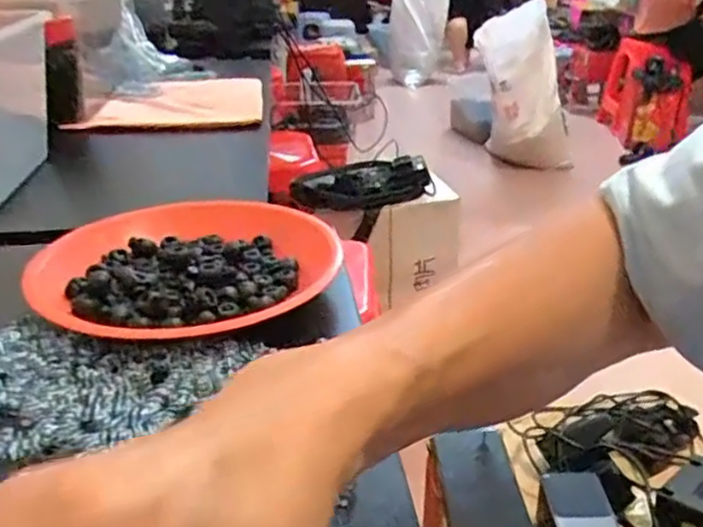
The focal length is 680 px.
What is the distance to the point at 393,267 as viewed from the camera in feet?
4.738

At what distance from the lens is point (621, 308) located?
0.306 m

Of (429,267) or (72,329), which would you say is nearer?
(72,329)

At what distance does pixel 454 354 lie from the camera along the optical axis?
0.245 meters

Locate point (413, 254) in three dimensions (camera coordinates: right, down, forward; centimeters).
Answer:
(13.3, -2.0, 146.0)

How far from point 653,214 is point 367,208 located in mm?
1087

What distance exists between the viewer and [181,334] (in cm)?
37.6

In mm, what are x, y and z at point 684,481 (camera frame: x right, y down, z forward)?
(282, 184, 553)

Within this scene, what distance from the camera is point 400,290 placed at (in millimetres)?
1460

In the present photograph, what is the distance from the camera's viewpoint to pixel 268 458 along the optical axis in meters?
0.176

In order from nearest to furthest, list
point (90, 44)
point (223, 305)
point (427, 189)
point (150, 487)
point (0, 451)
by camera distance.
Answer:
point (150, 487) < point (0, 451) < point (223, 305) < point (90, 44) < point (427, 189)

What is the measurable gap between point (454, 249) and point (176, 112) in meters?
0.762

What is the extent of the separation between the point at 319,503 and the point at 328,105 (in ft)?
6.561

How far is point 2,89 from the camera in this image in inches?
31.03

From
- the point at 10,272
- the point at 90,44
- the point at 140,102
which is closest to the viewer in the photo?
the point at 10,272

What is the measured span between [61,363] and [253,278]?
125mm

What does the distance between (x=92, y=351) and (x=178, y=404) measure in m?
0.070

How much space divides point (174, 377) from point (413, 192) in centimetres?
112.1

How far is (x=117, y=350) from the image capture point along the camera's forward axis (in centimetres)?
38.9

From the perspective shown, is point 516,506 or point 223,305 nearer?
point 223,305

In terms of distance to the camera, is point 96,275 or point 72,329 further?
point 96,275

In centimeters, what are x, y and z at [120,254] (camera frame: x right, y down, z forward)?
(-16.3, -0.6, 49.8)

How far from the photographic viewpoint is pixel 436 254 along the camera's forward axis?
1493 mm
